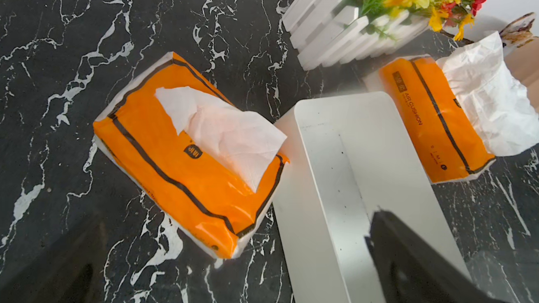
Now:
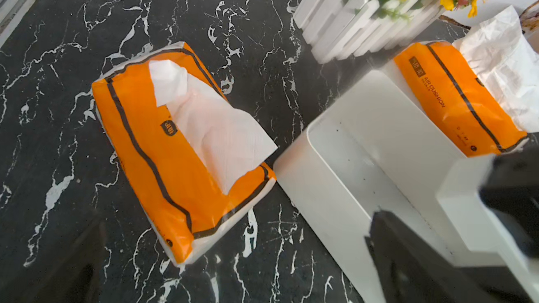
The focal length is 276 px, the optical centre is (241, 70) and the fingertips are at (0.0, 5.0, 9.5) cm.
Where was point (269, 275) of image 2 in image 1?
[238, 286]
